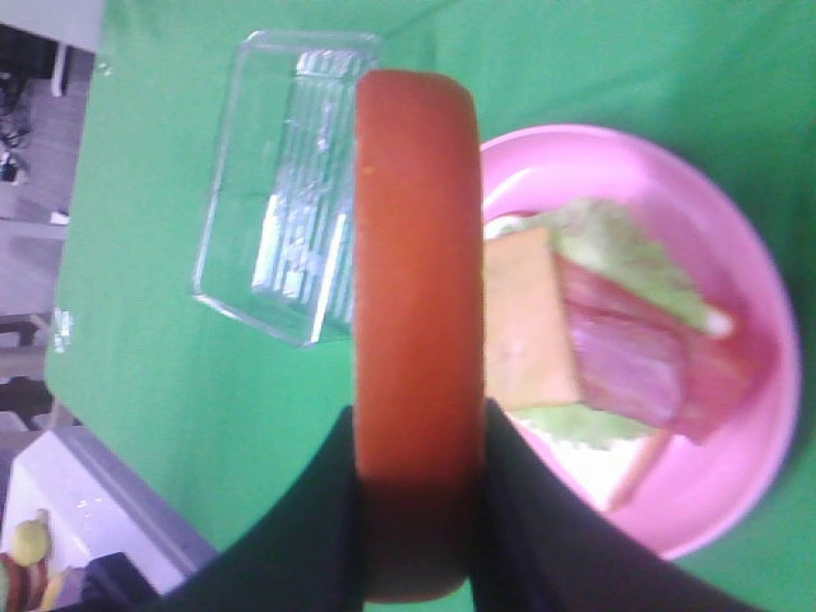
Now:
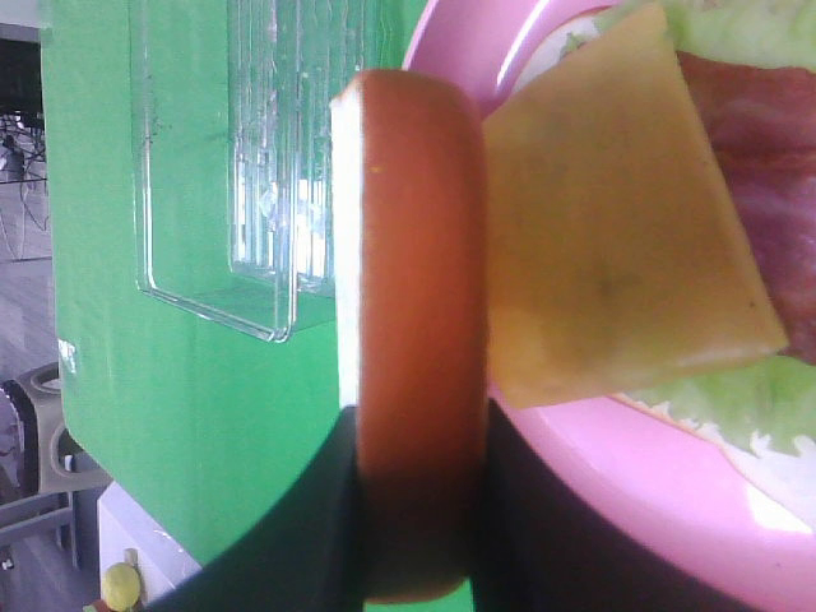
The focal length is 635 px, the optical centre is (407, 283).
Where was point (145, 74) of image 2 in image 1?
[224, 146]
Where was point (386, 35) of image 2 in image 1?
hidden
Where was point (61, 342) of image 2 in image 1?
[60, 310]
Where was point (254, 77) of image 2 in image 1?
[298, 165]
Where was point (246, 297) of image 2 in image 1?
[266, 313]
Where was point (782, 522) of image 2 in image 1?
hidden
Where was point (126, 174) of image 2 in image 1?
[166, 195]
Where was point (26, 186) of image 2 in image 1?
out of view
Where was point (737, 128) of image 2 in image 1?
[573, 294]
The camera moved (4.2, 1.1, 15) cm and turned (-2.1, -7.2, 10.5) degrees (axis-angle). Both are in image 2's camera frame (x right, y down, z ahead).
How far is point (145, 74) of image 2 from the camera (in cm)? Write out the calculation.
In image 1: (224, 146)
Lens distortion: small
Without the rotation = (224, 146) rotated by (2.1, 7.2, -10.5) degrees = (283, 154)
Parallax in x = 283 - 145 = 138 px
Pixels from centre = 283 - 407 = -124 px
Depth = (focal length · move right - pixels from centre · move ahead) / parallax = (635 · 4.2 - (-124) · 15) / 138 = (2667 - (-1860)) / 138 = 4527 / 138 = 32.8 cm
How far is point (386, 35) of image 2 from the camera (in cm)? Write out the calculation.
In image 1: hidden, so can't triangulate
Estimated depth ≈ 26.2 cm
